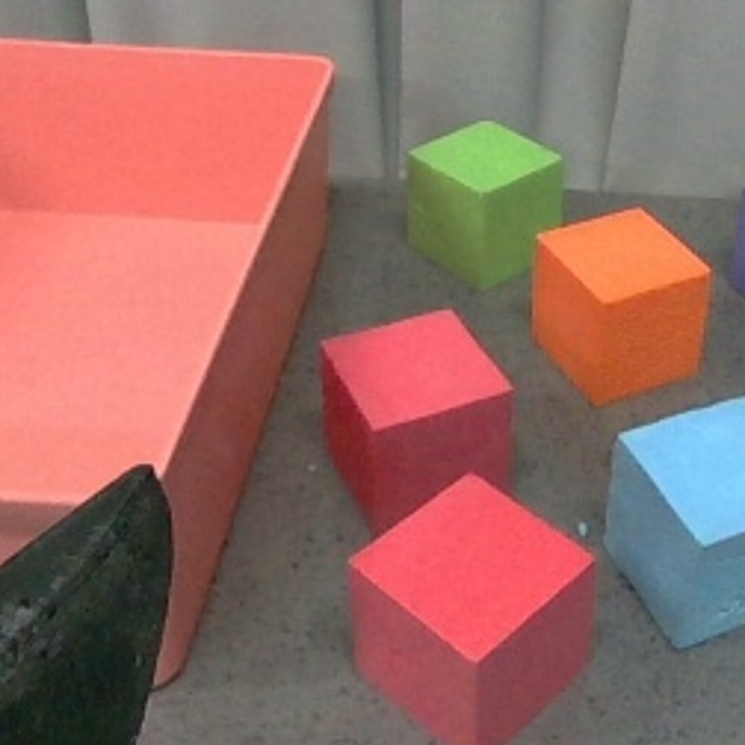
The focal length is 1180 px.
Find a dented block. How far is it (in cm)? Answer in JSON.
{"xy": [471, 598], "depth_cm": 37.5}
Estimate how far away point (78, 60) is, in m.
0.617
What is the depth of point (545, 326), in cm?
57.7
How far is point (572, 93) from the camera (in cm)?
70.7
